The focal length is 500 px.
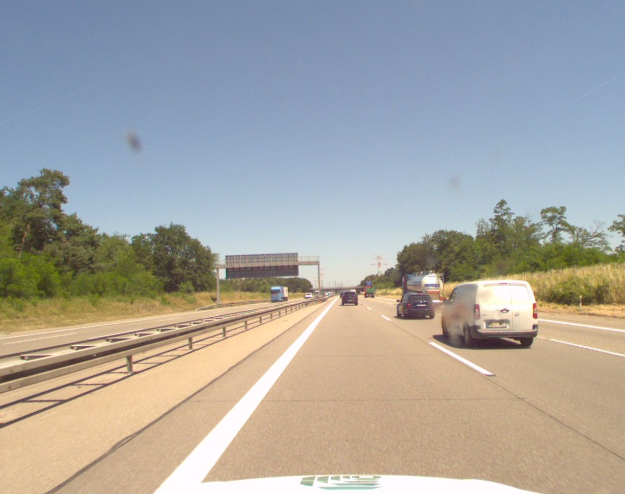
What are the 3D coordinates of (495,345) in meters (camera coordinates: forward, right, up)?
(12.00, 4.58, -2.43)

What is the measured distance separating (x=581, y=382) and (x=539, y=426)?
304 cm

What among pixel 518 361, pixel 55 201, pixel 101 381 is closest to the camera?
pixel 101 381

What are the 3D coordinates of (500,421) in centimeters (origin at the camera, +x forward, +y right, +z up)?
(565, 224, -205)

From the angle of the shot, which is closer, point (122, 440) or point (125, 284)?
point (122, 440)

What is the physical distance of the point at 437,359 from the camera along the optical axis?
35.7 ft

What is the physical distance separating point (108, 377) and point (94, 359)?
1.95m

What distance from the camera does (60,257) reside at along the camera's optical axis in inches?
2350

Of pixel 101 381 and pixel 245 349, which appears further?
pixel 245 349

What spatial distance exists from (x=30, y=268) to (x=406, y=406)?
4996 centimetres

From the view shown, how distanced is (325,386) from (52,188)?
65285 mm

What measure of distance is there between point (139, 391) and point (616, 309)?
27109 millimetres

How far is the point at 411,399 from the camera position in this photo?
6.89 m

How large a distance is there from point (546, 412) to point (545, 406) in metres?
0.36

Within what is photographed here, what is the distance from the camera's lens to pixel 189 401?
700cm

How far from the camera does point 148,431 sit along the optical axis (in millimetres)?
5565

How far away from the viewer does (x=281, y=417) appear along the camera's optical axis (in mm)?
5998

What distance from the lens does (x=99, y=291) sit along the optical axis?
5914cm

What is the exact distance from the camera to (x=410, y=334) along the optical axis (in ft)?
58.1

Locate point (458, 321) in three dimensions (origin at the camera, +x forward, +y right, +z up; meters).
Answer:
(14.22, 4.30, -2.17)

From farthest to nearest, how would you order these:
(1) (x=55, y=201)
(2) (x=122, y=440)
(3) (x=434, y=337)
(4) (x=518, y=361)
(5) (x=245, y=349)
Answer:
(1) (x=55, y=201) > (3) (x=434, y=337) > (5) (x=245, y=349) > (4) (x=518, y=361) > (2) (x=122, y=440)

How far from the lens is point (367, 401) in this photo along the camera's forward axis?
6.82 m
